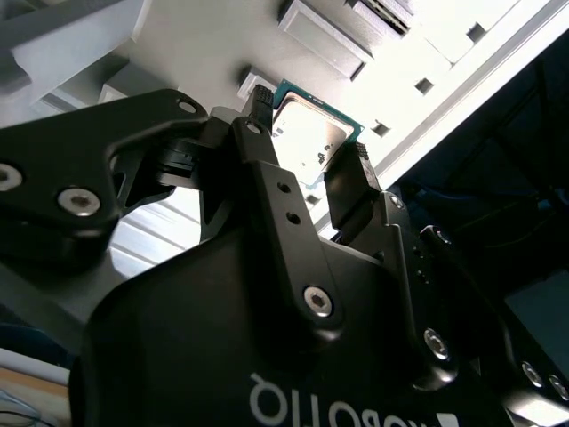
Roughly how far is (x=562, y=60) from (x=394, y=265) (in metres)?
1.251

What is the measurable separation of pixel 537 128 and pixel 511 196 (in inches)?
9.76

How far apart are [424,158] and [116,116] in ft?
4.046

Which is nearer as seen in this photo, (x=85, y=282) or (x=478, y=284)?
(x=85, y=282)

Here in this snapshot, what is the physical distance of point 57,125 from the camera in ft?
0.262

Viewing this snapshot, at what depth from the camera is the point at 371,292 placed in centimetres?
9.1

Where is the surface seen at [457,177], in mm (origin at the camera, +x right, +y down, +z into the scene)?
(617, -123, 1237)

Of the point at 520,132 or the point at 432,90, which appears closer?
the point at 432,90

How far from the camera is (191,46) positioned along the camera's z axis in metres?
0.214

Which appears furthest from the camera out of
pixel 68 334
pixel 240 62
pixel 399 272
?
pixel 240 62

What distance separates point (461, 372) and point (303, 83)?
188mm

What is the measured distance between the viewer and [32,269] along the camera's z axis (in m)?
0.065

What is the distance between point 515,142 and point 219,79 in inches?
48.61

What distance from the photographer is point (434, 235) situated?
4.84 inches

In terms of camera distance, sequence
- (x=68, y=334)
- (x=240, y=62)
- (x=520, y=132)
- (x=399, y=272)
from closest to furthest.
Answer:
(x=68, y=334), (x=399, y=272), (x=240, y=62), (x=520, y=132)

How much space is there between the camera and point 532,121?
1101mm

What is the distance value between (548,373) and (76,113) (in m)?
0.140

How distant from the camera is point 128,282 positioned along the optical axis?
0.066m

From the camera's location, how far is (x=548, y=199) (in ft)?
2.830

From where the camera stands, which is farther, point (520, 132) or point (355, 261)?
point (520, 132)

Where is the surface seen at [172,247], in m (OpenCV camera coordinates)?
(-0.107, 0.034, 0.341)

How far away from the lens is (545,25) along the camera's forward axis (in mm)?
205

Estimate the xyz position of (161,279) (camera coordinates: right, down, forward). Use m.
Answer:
(-0.023, 0.013, 0.067)
